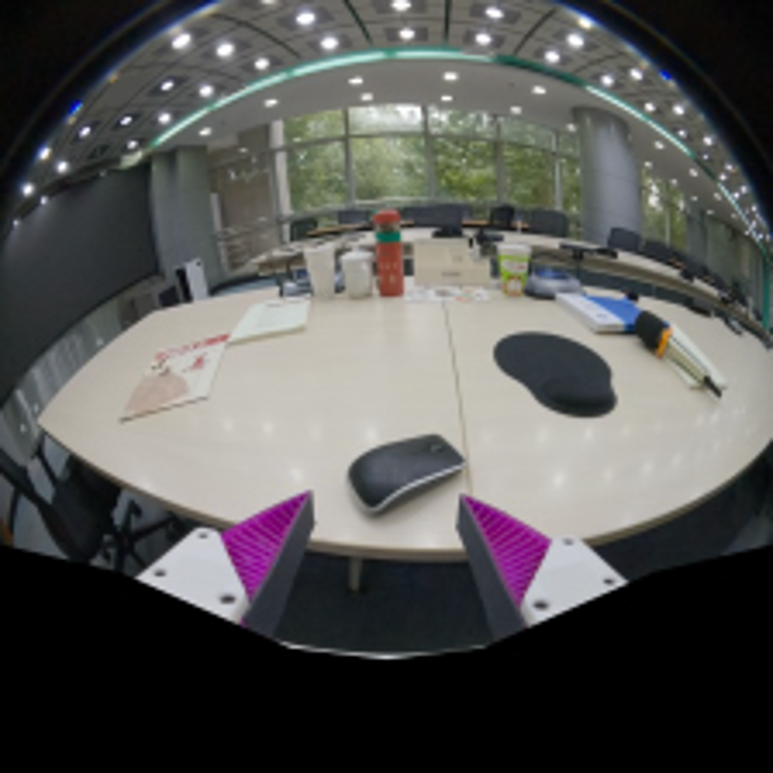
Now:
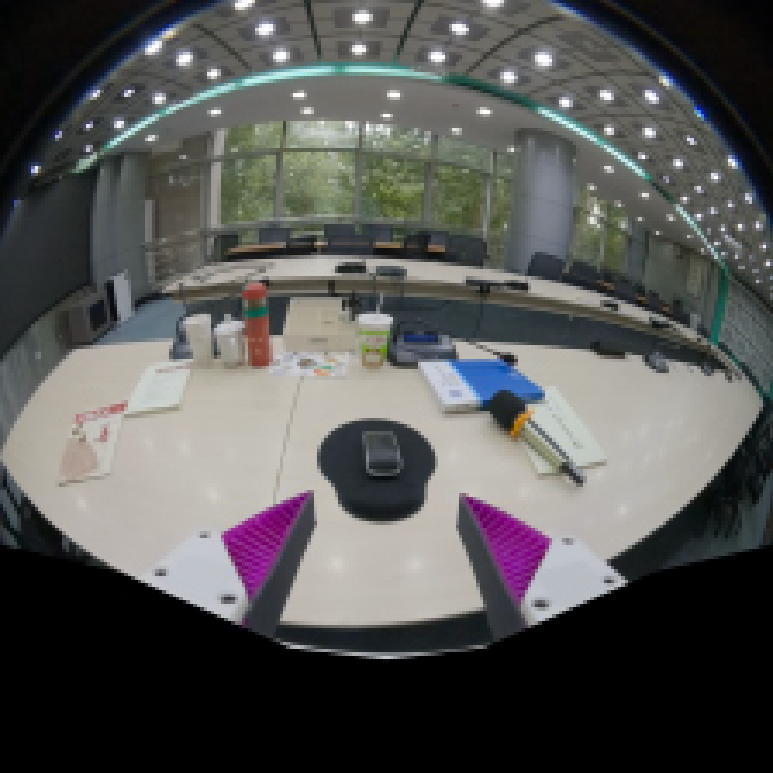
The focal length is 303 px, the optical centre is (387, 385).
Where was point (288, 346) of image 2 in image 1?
[418, 282]
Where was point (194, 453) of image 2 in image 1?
[336, 364]
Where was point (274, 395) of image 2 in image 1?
[419, 315]
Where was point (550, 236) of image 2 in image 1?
[623, 212]
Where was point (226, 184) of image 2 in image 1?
[290, 177]
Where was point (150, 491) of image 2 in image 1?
[272, 405]
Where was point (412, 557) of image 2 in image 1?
[626, 449]
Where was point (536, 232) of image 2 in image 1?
[610, 208]
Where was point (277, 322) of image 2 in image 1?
hidden
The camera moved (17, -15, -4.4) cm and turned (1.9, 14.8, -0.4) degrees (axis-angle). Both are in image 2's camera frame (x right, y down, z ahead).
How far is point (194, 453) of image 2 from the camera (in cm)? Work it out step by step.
Match in image 1: (336, 364)
Lens distortion: too large to triangulate
Depth ≈ 48.3 cm
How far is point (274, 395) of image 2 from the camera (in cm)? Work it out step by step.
Match in image 1: (419, 315)
Lens distortion: small
Without the rotation = (419, 315) rotated by (-1.9, -14.8, 0.4) degrees = (341, 325)
Shift in y = 325 - 395 = -70 px
Pixels from centre = 325 - 385 = -60 px
Depth = (focal length × move down - pixels from centre × move ahead) / shift = (303 × (-15) - (-60) × (-4.4)) / (-70) = (-4545 - 264) / (-70) = -4809 / (-70) = 68.7 cm
